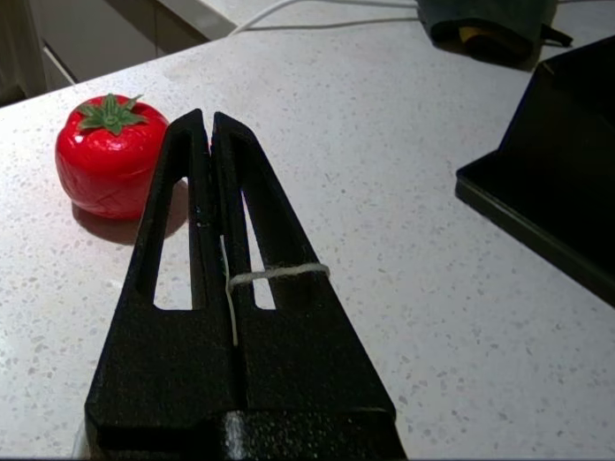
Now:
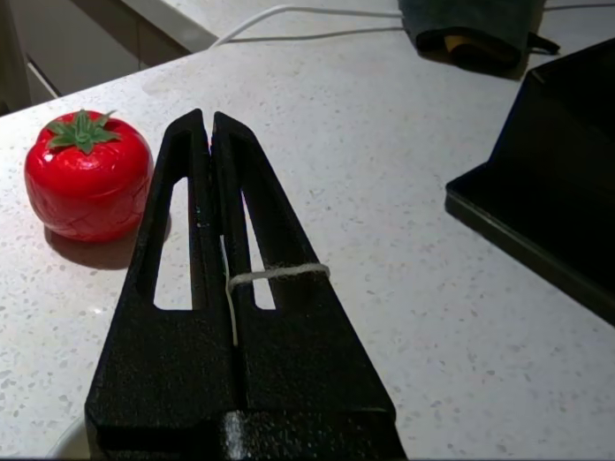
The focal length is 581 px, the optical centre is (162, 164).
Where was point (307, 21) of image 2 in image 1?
[324, 10]
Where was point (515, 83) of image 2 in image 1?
[527, 74]
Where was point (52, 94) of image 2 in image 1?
[68, 79]
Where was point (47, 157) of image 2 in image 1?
[77, 138]
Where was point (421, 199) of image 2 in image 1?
[432, 184]
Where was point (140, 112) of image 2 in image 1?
[162, 97]
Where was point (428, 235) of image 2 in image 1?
[439, 218]
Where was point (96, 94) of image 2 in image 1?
[119, 79]
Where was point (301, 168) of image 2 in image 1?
[317, 153]
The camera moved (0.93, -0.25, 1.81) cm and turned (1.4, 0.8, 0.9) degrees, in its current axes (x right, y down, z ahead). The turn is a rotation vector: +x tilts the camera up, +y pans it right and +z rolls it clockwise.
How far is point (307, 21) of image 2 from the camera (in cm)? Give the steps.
Match in image 1: (324, 10)
Lens distortion: small
Without the rotation = (324, 10) rotated by (-1.4, -0.8, -0.9) degrees = (312, 23)
Disparity in x = 312 - 307 = 5 px, too small to triangulate
Estimated depth ~ 55.9 cm
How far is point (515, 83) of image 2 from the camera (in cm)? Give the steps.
Match in image 1: (527, 74)
Lens distortion: small
Without the rotation = (527, 74) rotated by (-1.4, -0.8, -0.9) degrees = (513, 84)
Disparity in x = 513 - 515 = -2 px, too small to triangulate
Estimated depth ~ 46.9 cm
